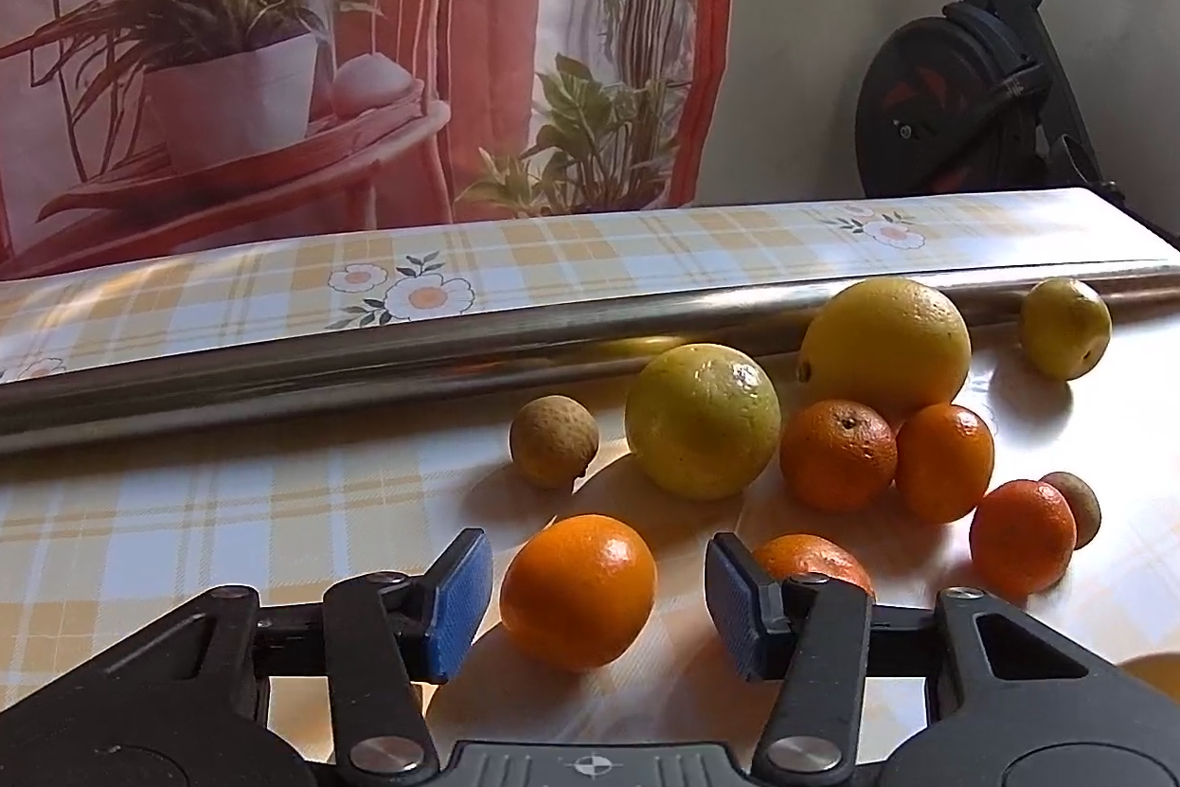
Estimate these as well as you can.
Which way in the image, up or down, should the robot move the orange at (579, 586) to put it at the small brown fruit at (552, 437)?
Answer:
up
Ignoring horizontal offset, is the orange at (579, 586) down or up from the long metal tube at (531, 347) in the frame?
Answer:
down
With the camera as the reference point, is the orange at (579, 586) farther or closer than the long metal tube at (531, 347)?
Answer:
closer
